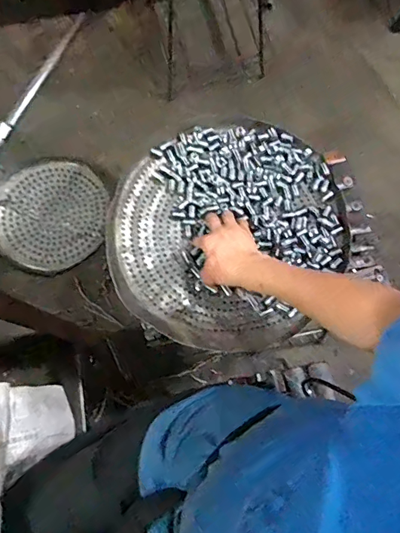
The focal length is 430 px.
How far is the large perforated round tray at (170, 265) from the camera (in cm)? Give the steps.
Edges: (105, 237), (350, 237)
Real size ≈ 39.4 cm
Size in pixels = 350 − 105 = 245 px
Distance from the camera = focal length × real size / size in pixels = 430 × 39.4 / 245 = 69.2 cm
